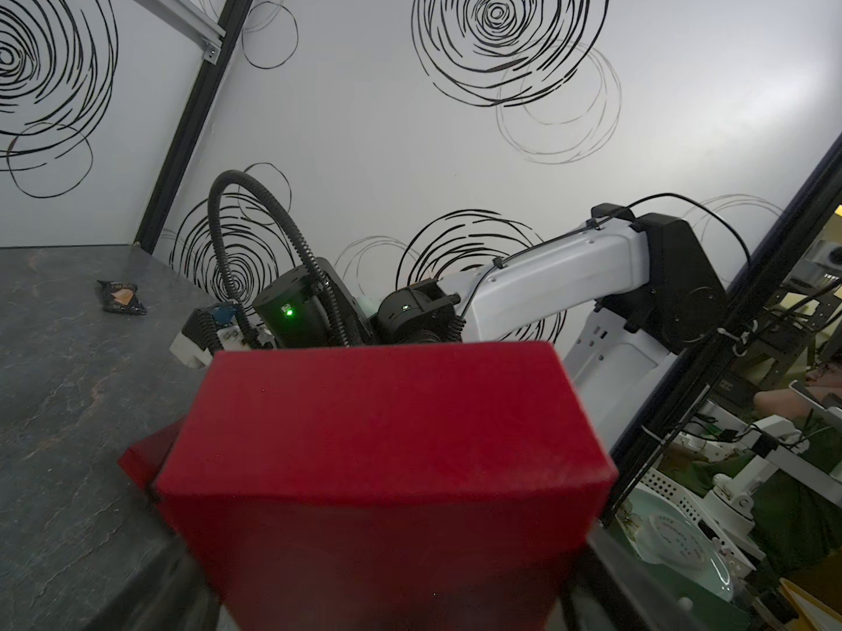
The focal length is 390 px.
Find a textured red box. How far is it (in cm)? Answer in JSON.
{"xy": [381, 486], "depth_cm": 7.3}
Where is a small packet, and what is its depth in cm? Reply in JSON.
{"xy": [120, 294], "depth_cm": 58.5}
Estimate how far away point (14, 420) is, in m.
0.358
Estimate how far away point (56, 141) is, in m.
0.595
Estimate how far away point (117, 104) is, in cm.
64.8
